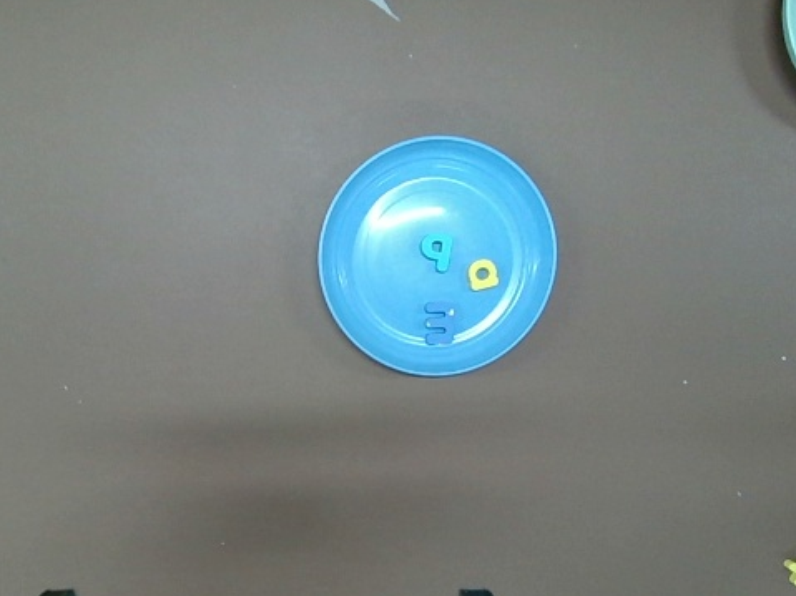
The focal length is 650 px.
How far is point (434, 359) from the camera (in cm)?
55.4
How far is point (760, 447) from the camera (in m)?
0.574
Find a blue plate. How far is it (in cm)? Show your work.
Location: (436, 258)
Edges: (437, 136), (437, 376)
Size in the image = 376 - 136 = 240 px
True size ~ 19.8 cm
Distance = focal length * true size / size in the image = 650 * 19.8 / 240 = 53.6 cm
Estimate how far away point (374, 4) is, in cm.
53.0
